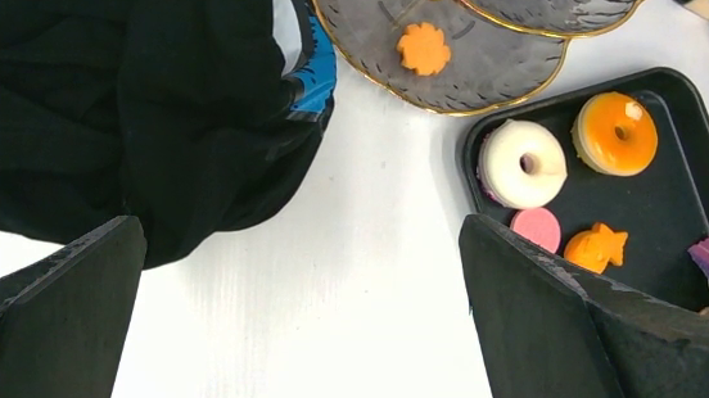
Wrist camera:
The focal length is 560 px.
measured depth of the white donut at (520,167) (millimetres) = 422
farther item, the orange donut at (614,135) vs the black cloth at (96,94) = orange donut
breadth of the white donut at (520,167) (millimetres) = 69
